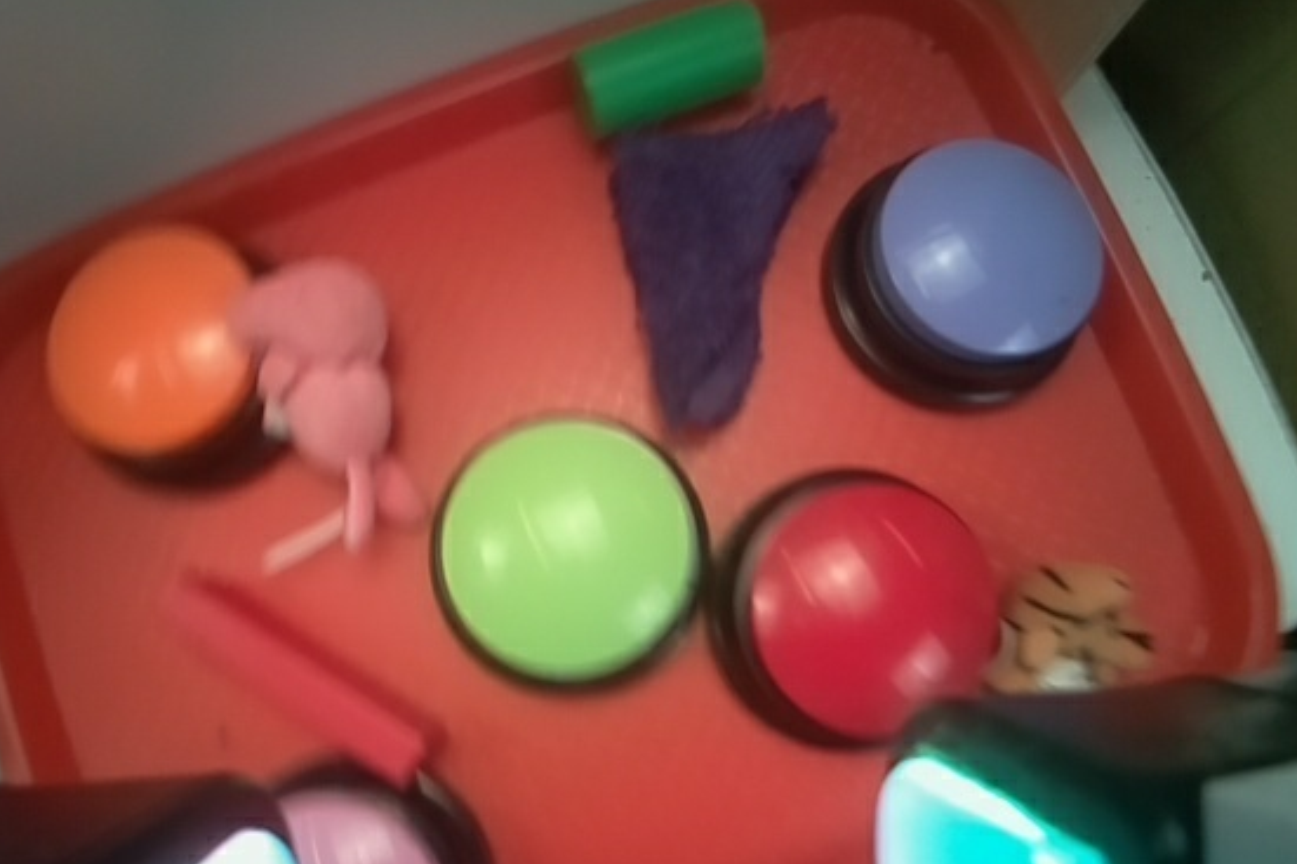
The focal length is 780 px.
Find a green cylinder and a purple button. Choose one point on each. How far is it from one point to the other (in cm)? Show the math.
Green cylinder: at (669, 62), depth ≈ 24.9 cm
Purple button: at (978, 255), depth ≈ 22.9 cm
Offset in the image plane ≈ 11.6 cm
Depth offset = 24.9 − 22.9 = 2.0 cm
Total distance = √(offset in the image plane² + depth offset²) = √(11.6² + 2.0²) = 11.8 cm
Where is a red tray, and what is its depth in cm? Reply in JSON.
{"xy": [526, 250], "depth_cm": 27.0}
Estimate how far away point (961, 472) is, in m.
0.258
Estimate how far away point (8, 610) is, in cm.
25.5
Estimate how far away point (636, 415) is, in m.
0.262
